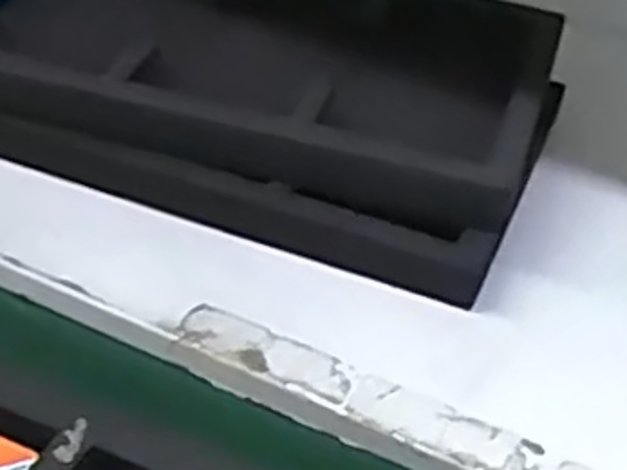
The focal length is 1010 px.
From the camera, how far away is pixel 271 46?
0.636 meters

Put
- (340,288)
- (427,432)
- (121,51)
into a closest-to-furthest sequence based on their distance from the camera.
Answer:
1. (427,432)
2. (340,288)
3. (121,51)

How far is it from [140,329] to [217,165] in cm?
10.7

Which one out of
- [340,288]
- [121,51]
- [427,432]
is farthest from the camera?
[121,51]

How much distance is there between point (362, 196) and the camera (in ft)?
1.851

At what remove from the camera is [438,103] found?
606mm

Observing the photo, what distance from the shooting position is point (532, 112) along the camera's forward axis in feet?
1.989

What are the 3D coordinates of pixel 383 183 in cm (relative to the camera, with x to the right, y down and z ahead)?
(3.9, -2.8, 55.8)

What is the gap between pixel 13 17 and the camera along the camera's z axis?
669 mm

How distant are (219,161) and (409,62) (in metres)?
0.148

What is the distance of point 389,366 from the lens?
20.43 inches

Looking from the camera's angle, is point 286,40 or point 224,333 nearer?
point 224,333

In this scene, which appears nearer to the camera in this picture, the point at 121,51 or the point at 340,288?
the point at 340,288

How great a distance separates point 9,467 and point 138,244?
0.225 metres

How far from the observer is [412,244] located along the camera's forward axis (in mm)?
564

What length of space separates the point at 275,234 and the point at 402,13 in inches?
7.85

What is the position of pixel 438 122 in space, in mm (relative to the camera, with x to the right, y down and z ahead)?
(74, -66, 592)

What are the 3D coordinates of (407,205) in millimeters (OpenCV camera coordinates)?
(53, -16, 561)

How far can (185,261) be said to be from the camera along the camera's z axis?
23.25 inches

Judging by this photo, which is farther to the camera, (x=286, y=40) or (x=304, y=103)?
(x=286, y=40)

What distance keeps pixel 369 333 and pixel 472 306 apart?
65mm

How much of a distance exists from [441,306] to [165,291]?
6.34 inches

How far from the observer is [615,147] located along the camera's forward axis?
30.83 inches
